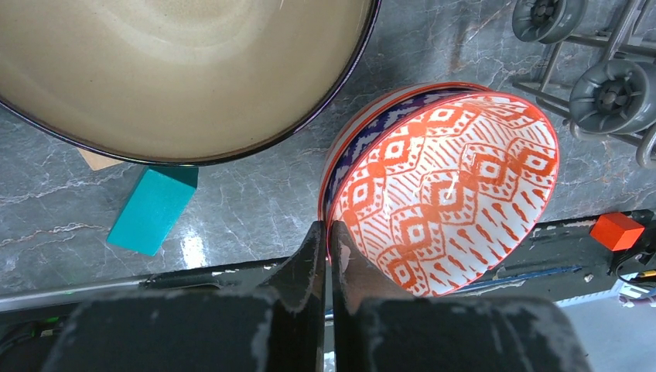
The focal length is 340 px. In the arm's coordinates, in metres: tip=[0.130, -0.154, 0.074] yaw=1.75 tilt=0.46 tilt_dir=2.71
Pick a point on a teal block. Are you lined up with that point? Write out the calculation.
Teal block: pixel (165, 187)
Going straight down, the gripper lands at: (299, 165)
Offset right in the picture: about -0.072 m
Offset up in the picture: about 0.009 m (measured parallel to the ground, though from here the point appears below the landing spot)
Picture right, in the arm's axes = (cos(yaw), sin(yaw)) = (cos(1.75), sin(1.75)) = (-0.178, 0.984)
Picture up, in the arm's axes = (-sin(yaw), cos(yaw)) = (-0.984, -0.178)
Move = offset right * picture right + offset up * picture up = -0.072 * (-0.178, 0.984) + 0.009 * (-0.984, -0.178) = (0.004, -0.072) m
Target = tip + move = (0.130, -0.154) + (0.004, -0.072) = (0.134, -0.226) m
Distance to move = sqrt(0.004^2 + (-0.072)^2) = 0.072 m
Lined up (within 0.02 m)? 0.072 >= 0.02, so no
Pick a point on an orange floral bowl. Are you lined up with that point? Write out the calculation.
Orange floral bowl: pixel (445, 189)
Going straight down, the gripper lands at: (299, 165)
Offset right in the picture: about 0.076 m
Offset up in the picture: about -0.006 m
Picture right, in the arm's axes = (cos(yaw), sin(yaw)) = (cos(1.75), sin(1.75)) = (-0.178, 0.984)
Picture up, in the arm's axes = (-sin(yaw), cos(yaw)) = (-0.984, -0.178)
Move = offset right * picture right + offset up * picture up = 0.076 * (-0.178, 0.984) + (-0.006) * (-0.984, -0.178) = (-0.008, 0.076) m
Target = tip + move = (0.130, -0.154) + (-0.008, 0.076) = (0.122, -0.078) m
Distance to move = sqrt((-0.008)^2 + 0.076^2) = 0.076 m
Lined up (within 0.02 m)? 0.076 >= 0.02, so no
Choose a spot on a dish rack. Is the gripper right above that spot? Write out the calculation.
Dish rack: pixel (606, 111)
Going straight down, the gripper lands at: (299, 165)
Offset right in the picture: about 0.118 m
Offset up in the picture: about 0.049 m
Picture right, in the arm's axes = (cos(yaw), sin(yaw)) = (cos(1.75), sin(1.75)) = (-0.178, 0.984)
Picture up, in the arm's axes = (-sin(yaw), cos(yaw)) = (-0.984, -0.178)
Move = offset right * picture right + offset up * picture up = 0.118 * (-0.178, 0.984) + 0.049 * (-0.984, -0.178) = (-0.069, 0.107) m
Target = tip + move = (0.130, -0.154) + (-0.069, 0.107) = (0.061, -0.047) m
Distance to move = sqrt((-0.069)^2 + 0.107^2) = 0.127 m
Lined up (within 0.02 m)? 0.127 >= 0.02, so no
